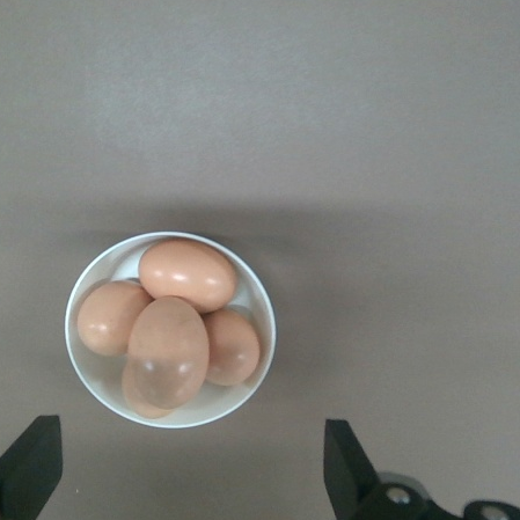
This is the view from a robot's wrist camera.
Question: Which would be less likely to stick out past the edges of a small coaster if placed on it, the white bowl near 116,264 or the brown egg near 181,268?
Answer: The brown egg

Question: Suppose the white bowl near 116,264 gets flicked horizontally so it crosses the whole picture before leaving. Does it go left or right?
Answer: Right

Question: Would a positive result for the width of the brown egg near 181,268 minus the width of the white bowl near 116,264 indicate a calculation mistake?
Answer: Yes

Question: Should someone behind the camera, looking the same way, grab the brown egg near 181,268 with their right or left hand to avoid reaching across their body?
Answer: Left

